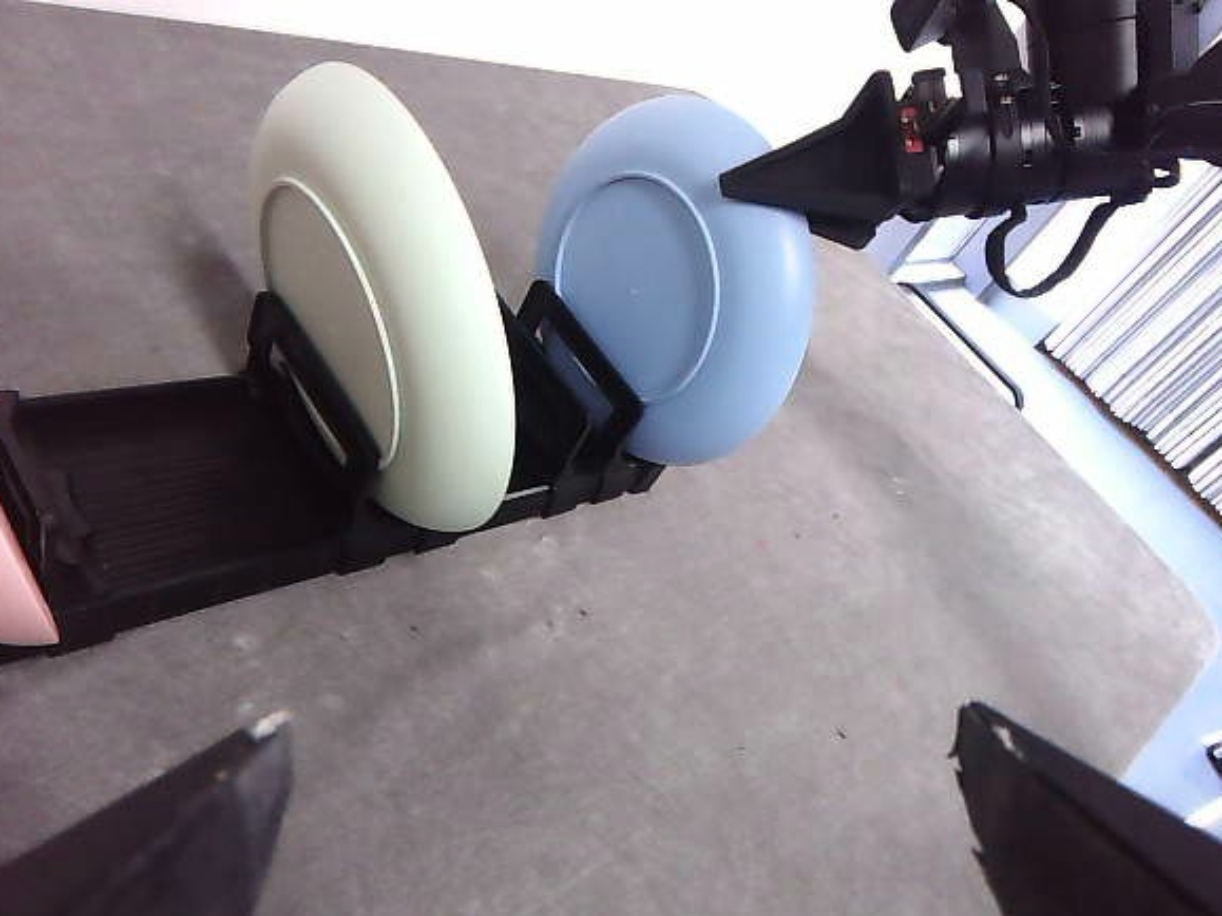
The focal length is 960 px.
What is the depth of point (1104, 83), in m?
0.406
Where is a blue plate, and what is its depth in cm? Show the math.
Position in the image: (674, 298)
Opposite edges: (605, 122), (764, 425)
Apparent span = √((764 − 605)² + (425 − 122)²) = 342 px
Actual span ≈ 18.2 cm
Depth = focal length × actual span ÷ apparent span = 960 × 18.2 ÷ 342 = 51.1 cm
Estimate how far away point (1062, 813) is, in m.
0.096
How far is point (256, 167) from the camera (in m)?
0.405
